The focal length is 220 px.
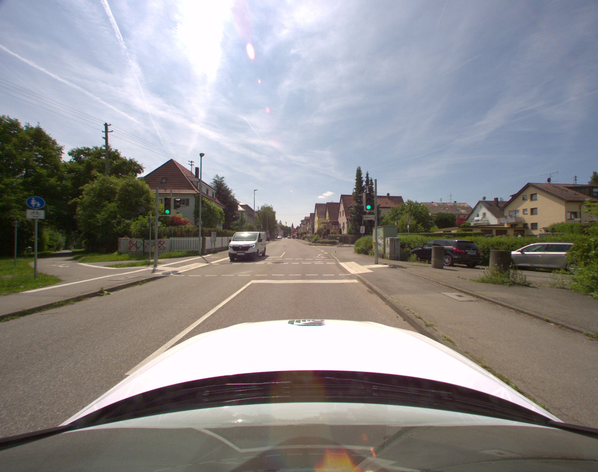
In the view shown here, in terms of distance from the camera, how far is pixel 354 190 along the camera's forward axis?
38.4 metres

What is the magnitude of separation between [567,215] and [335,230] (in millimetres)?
38826

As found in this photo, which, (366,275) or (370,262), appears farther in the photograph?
(370,262)

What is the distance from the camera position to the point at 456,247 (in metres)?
12.1

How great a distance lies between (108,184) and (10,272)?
14620 millimetres

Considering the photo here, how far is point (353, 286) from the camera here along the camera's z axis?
6995 mm

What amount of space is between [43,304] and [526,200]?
61.4 meters

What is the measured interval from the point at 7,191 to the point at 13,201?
1464 millimetres

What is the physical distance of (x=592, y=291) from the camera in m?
5.25

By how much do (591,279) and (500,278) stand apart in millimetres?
1624

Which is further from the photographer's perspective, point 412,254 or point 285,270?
point 412,254

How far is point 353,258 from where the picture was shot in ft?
49.3

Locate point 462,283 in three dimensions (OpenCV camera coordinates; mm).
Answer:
(4478, 1362, 6299)

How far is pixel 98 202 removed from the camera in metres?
22.1

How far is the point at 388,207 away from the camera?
48.7m

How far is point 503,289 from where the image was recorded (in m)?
5.69

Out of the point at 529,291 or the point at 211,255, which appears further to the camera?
the point at 211,255

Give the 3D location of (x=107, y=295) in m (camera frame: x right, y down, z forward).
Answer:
(-5.52, 1.70, 6.32)

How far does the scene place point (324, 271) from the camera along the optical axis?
10170 mm

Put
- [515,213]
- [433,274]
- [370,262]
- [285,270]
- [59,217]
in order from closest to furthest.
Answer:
[433,274]
[285,270]
[370,262]
[59,217]
[515,213]

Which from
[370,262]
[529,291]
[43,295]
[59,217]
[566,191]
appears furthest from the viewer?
[566,191]

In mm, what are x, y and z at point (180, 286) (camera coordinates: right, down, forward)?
(-4188, 1732, 7623)

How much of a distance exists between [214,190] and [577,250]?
48313mm
